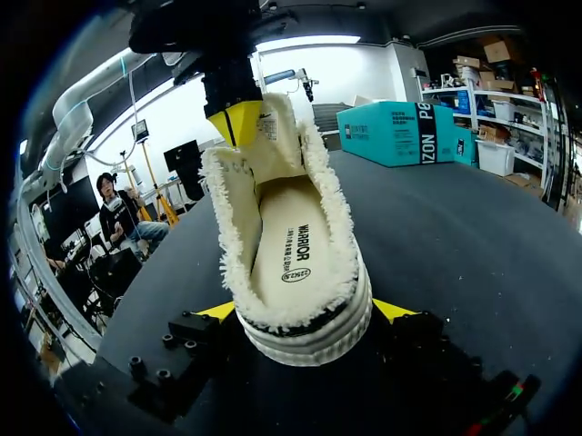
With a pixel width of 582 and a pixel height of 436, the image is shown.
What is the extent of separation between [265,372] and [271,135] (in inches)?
6.36

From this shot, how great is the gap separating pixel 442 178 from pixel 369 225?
0.745 feet

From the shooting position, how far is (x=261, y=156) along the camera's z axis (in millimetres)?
146

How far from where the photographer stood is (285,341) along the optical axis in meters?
0.061

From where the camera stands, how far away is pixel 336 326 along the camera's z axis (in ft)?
0.204

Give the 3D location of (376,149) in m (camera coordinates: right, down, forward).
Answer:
(0.170, -0.191, 0.393)

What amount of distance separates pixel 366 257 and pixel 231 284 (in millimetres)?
108

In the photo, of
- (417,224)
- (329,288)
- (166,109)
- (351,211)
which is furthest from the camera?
(166,109)

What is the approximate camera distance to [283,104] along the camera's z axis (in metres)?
0.123

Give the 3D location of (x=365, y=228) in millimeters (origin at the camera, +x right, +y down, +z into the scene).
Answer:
(61, -3, 183)

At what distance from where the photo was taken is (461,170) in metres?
0.310

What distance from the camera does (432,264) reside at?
0.397 ft

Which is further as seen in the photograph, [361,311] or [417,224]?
[417,224]

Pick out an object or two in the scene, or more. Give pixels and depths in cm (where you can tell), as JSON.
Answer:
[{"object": "insole", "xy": [294, 250]}, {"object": "shoe tongue", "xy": [269, 123], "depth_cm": 13.2}, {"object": "shoebox", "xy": [399, 133], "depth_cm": 32.7}]

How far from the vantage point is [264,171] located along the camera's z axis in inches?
6.03

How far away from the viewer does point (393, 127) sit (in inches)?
12.63

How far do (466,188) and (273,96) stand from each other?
311mm

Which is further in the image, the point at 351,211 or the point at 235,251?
the point at 351,211
